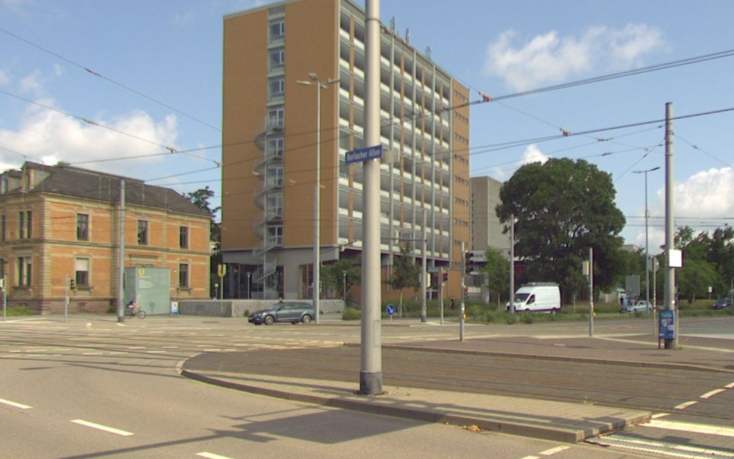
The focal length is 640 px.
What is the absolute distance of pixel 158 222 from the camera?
224 feet

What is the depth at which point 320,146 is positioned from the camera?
79.3m

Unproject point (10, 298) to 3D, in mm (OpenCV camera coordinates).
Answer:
(-32444, 6188, 61242)

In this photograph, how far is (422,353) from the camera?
1891 centimetres

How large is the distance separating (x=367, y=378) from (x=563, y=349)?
8687 mm

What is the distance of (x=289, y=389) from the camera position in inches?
416

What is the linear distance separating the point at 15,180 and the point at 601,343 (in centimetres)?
5904

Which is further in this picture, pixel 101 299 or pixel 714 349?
pixel 101 299

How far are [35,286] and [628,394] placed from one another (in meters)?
59.1

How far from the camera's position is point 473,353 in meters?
18.4

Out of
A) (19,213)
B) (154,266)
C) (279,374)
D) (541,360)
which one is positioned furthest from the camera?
(19,213)

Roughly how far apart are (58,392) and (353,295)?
53.9 m

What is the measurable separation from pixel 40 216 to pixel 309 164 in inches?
1198

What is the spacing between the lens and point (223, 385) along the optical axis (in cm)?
1186

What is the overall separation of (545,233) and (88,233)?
50260 millimetres

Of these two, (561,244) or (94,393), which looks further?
(561,244)

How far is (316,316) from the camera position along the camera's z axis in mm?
40821

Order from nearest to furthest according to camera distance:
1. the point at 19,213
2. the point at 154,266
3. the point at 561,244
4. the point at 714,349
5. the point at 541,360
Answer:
the point at 541,360, the point at 714,349, the point at 154,266, the point at 19,213, the point at 561,244

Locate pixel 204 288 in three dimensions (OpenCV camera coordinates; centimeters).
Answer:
(-1820, 650, 7399)

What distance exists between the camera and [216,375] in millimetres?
13752

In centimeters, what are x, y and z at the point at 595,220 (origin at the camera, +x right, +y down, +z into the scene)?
(2727, -105, 7521)

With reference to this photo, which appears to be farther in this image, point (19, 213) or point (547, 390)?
point (19, 213)

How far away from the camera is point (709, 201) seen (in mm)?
19104
